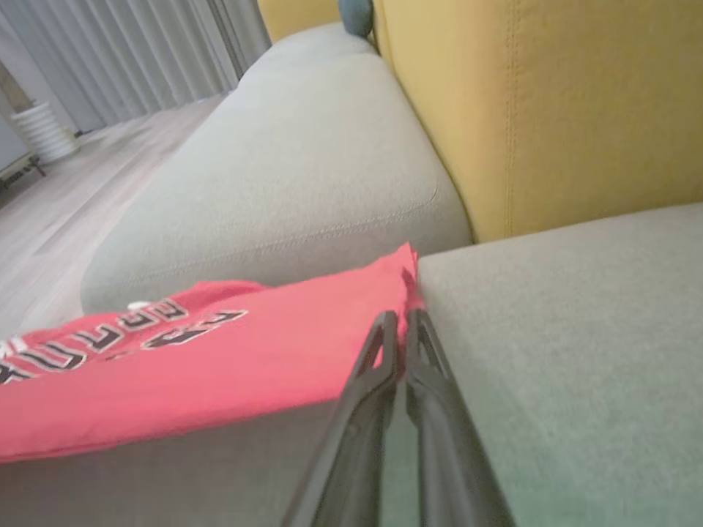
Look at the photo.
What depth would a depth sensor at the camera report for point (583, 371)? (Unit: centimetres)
18.0
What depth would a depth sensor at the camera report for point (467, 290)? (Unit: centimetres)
26.0
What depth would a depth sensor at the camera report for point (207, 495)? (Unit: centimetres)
18.6
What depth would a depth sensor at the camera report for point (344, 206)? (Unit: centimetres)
47.8
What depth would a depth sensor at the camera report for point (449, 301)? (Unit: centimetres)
25.5
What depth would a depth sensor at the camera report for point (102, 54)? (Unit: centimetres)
321.0
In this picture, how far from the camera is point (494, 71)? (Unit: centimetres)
33.3
